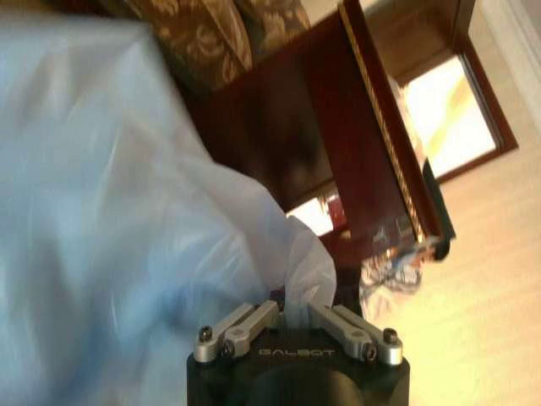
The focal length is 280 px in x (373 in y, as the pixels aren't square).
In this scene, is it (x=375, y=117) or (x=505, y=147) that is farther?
(x=505, y=147)

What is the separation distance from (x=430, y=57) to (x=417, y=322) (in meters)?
1.82

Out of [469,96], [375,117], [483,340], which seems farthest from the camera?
[469,96]

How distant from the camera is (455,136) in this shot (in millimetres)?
2520

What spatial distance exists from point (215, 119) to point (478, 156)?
2598mm

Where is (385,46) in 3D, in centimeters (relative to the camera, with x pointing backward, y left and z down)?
(-232.5, -94.6, -102.6)

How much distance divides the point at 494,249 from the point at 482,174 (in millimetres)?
493

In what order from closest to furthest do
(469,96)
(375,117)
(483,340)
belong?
(375,117), (483,340), (469,96)

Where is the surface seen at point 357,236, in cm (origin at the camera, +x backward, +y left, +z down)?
(-60.6, -18.4, 4.8)

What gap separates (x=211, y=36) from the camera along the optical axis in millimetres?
953

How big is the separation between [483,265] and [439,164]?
29.04 inches

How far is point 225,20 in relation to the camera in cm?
98.0

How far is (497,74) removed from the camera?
2458 mm

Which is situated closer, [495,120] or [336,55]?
[336,55]

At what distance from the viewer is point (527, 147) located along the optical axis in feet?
7.60

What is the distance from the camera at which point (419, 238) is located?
56.5 centimetres

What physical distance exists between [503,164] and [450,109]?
0.56 metres

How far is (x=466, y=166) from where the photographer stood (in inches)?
95.98

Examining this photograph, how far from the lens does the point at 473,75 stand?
2512 mm

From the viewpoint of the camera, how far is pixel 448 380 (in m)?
2.27

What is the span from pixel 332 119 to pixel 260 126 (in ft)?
0.60

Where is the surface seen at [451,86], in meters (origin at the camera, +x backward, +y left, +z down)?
(-2.575, -1.670, -0.852)
